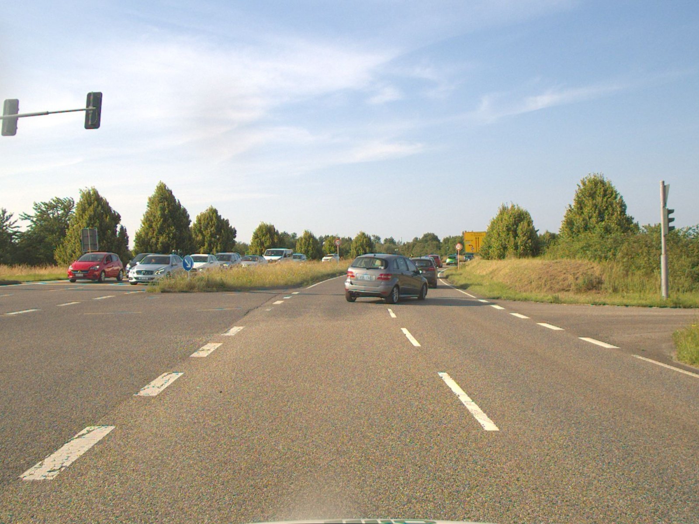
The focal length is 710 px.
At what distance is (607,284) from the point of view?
29218 millimetres

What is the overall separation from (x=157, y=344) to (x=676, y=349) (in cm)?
905

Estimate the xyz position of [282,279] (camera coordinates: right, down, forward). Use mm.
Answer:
(-3129, 793, 32831)

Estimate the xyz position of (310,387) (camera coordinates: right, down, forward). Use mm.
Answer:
(-456, 1397, 8259)

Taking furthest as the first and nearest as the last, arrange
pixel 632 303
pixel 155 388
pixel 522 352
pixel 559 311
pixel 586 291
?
pixel 586 291 → pixel 632 303 → pixel 559 311 → pixel 522 352 → pixel 155 388

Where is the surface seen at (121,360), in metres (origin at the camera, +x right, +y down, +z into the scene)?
(-3.27, 1.35, 10.12)

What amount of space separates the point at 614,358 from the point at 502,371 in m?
2.61

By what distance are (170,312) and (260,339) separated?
6.47m

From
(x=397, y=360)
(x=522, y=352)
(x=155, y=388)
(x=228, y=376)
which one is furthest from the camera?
(x=522, y=352)

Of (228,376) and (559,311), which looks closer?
(228,376)

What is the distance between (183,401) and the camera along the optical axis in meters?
7.34

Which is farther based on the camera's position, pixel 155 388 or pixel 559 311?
pixel 559 311

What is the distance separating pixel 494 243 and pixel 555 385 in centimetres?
5458

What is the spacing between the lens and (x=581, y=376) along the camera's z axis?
932 cm

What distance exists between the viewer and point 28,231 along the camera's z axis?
254 feet

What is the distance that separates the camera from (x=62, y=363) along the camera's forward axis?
32.3 feet

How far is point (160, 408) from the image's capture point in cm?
707

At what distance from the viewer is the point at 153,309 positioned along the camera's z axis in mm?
19358

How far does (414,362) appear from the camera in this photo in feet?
33.8

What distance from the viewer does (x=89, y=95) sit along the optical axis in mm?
27815

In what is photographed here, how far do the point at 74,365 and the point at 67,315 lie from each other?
26.4 ft

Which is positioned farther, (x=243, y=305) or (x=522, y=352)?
(x=243, y=305)

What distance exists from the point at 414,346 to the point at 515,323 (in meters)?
5.73
